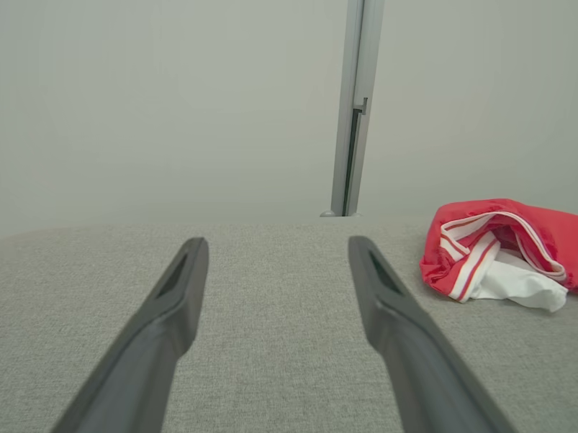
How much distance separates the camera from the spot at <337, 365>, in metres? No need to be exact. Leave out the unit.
0.26

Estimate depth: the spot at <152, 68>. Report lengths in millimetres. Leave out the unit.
686

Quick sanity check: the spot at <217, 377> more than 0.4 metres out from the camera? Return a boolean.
false

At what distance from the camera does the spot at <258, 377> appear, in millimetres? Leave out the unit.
244

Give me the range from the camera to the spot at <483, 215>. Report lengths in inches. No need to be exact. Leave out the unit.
14

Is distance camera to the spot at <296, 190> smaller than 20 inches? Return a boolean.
false

